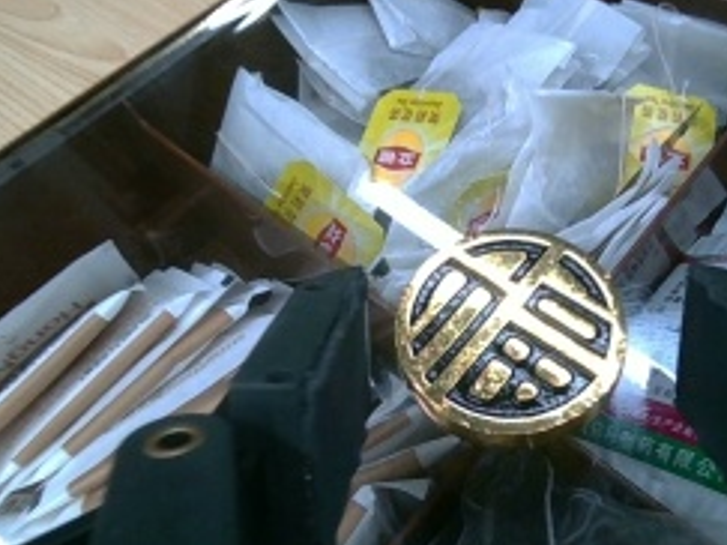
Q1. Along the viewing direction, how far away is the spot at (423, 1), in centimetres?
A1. 19.8

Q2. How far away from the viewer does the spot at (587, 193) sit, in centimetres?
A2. 15.2

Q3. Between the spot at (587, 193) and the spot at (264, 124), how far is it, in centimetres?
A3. 8.4

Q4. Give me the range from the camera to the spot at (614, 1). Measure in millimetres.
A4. 179

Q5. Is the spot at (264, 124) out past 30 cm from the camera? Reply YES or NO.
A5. NO

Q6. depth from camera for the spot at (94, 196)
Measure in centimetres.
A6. 17.7

